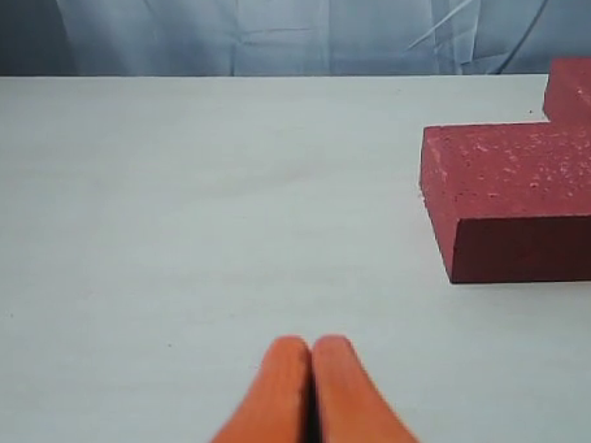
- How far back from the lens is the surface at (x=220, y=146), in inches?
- about 21.7 in
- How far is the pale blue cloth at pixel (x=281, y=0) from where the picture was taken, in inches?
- about 26.9 in
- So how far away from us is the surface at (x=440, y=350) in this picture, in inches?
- about 13.8 in
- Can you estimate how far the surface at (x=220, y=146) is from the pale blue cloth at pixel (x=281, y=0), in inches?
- about 8.7 in
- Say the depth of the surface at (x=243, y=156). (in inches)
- about 21.1 in
